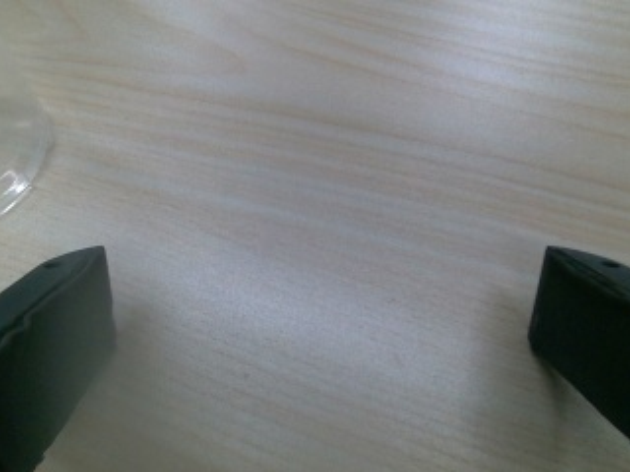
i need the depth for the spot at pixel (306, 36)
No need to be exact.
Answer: The camera is 0.15 metres from the spot at pixel (306, 36).
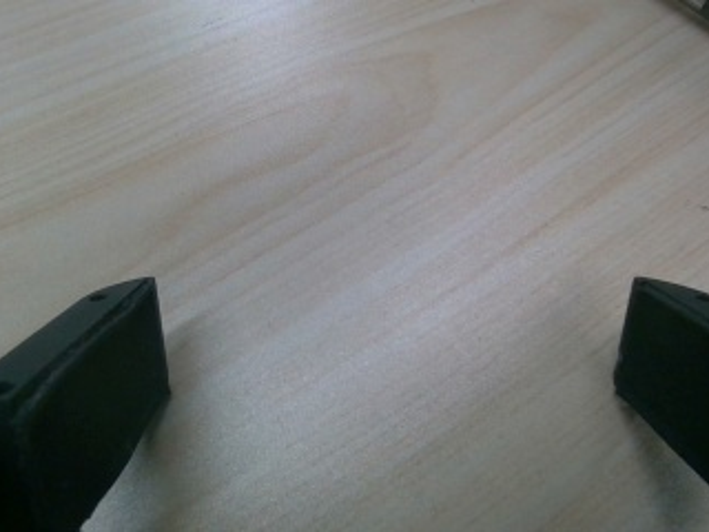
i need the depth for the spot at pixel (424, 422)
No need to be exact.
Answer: The camera is 0.09 metres from the spot at pixel (424, 422).
